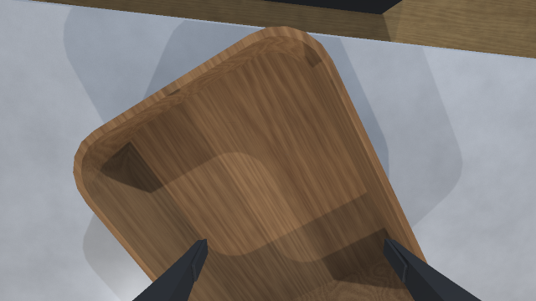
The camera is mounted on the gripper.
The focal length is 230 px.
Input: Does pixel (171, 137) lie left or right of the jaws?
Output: left
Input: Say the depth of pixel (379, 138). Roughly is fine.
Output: 0.23 m
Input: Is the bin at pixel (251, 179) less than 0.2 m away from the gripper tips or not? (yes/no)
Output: yes
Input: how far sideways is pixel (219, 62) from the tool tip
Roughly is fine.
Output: 0.05 m to the left
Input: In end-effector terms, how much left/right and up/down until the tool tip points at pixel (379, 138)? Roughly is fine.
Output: 0.09 m to the right and 0.04 m up
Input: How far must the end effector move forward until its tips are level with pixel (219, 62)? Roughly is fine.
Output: 0.05 m
